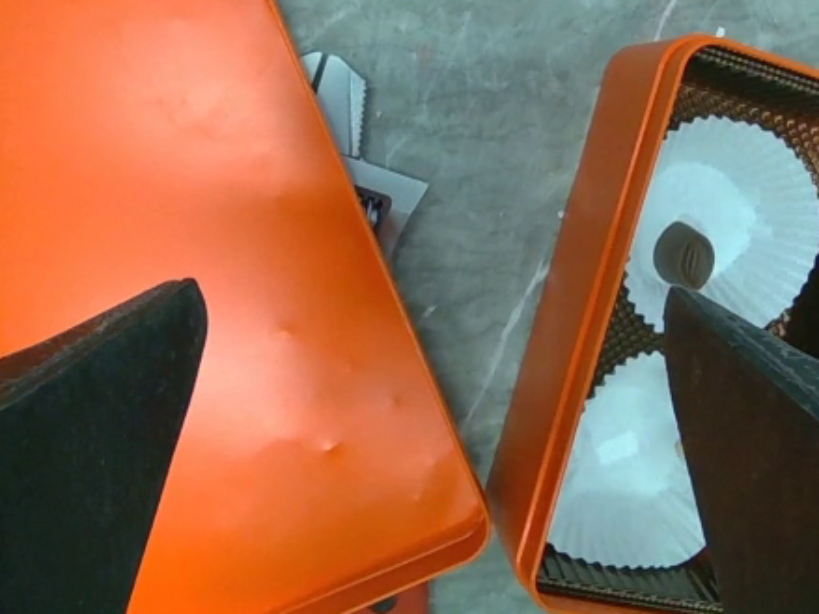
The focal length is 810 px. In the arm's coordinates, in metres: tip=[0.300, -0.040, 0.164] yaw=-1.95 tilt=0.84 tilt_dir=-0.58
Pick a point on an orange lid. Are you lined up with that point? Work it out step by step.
Orange lid: at (0, 133)
Spot straight below the gripper: (361, 230)
Gap right in the image ~ -0.119 m
Gap up in the image ~ 0.033 m
Image right, in the arm's axes = (cos(yaw), sin(yaw)) = (cos(-1.95), sin(-1.95)) = (-0.370, -0.929)
Image up, in the arm's axes = (-sin(yaw), cos(yaw)) = (0.929, -0.370)
Move = gap right * image right + gap up * image up = -0.119 * (-0.370, -0.929) + 0.033 * (0.929, -0.370) = (0.075, 0.098) m
Goal = tip + move = (0.300, -0.040) + (0.075, 0.098) = (0.375, 0.058) m
Length of the move = sqrt(0.075**2 + 0.098**2) = 0.123 m
Lined up (within 0.02 m)? 0.123 >= 0.02, so no
